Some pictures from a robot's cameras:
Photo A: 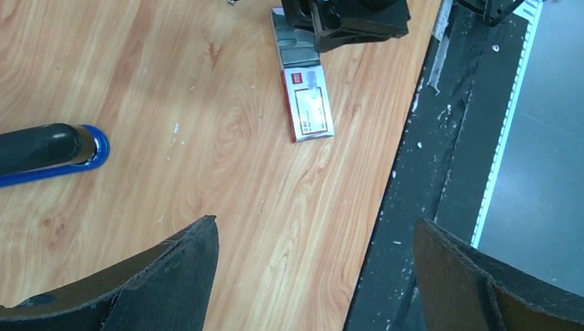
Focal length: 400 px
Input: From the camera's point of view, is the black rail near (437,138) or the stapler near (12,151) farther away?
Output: I think the black rail.
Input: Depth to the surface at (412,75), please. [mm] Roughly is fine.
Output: 422 millimetres, roughly.
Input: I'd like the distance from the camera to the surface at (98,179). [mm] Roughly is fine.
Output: The depth is 339 millimetres.
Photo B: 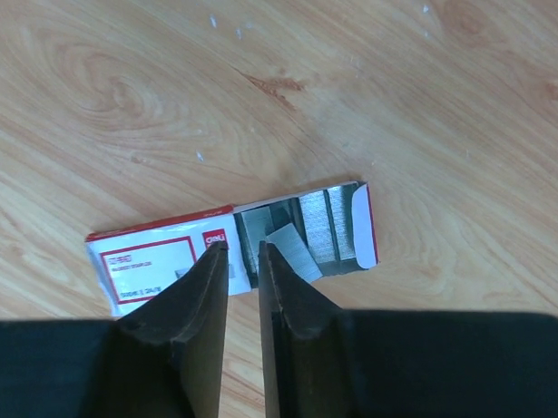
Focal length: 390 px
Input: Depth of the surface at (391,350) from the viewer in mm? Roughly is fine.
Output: Estimated at 33 millimetres.
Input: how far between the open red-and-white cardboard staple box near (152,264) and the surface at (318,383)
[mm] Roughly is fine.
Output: My estimate is 135 millimetres.
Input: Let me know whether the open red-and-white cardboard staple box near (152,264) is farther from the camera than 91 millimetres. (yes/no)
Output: Yes.
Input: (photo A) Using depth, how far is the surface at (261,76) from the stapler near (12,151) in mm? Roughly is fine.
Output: About 201 millimetres.
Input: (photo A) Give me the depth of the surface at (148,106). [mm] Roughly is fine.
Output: It's about 351 millimetres away.
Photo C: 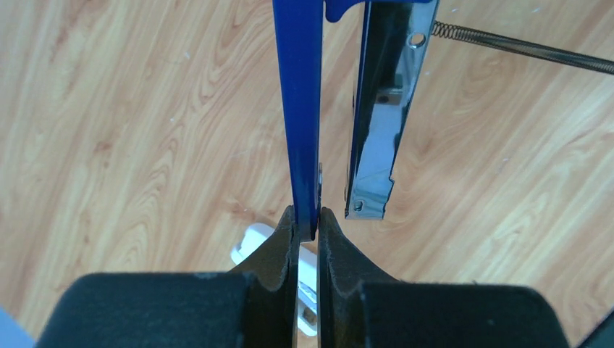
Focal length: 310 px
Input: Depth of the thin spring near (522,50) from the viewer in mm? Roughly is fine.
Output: It's 224 millimetres away.
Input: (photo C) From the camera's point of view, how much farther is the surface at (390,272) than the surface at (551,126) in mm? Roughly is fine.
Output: Approximately 43 millimetres.
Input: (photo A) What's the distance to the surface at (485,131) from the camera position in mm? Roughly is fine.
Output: 441 millimetres or so.
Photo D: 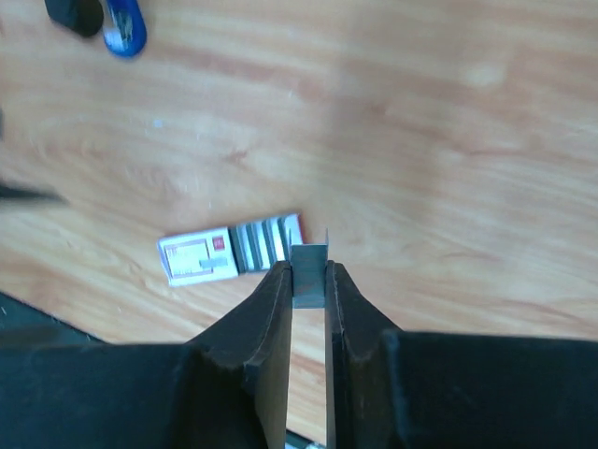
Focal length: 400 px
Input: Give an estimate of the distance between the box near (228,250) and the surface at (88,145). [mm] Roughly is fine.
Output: Looks like 163 millimetres.
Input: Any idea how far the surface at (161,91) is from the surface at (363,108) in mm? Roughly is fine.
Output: My estimate is 162 millimetres.
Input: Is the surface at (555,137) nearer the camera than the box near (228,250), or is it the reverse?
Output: The surface at (555,137) is the nearer one.
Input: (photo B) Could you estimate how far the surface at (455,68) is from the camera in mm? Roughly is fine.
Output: The surface at (455,68) sits about 163 millimetres away.
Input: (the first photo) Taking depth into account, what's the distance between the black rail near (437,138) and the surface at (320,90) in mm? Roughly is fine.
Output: ~145 millimetres
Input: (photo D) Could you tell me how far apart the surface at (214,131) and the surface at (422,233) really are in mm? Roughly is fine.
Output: Just about 171 millimetres.
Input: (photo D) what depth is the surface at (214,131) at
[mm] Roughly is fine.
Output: Roughly 307 millimetres from the viewpoint.
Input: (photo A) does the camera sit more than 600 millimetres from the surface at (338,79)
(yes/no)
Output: No.
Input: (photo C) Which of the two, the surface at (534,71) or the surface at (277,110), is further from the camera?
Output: the surface at (277,110)
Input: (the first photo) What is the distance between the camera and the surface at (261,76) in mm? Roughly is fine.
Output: 378 millimetres.
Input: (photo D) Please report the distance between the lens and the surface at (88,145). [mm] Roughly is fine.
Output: Close to 351 millimetres.
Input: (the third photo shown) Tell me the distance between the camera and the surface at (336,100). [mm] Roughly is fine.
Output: That's 267 millimetres.
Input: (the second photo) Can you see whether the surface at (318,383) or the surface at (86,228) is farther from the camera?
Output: The surface at (86,228) sits farther back.
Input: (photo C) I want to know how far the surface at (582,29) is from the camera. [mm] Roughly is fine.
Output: 214 millimetres from the camera.
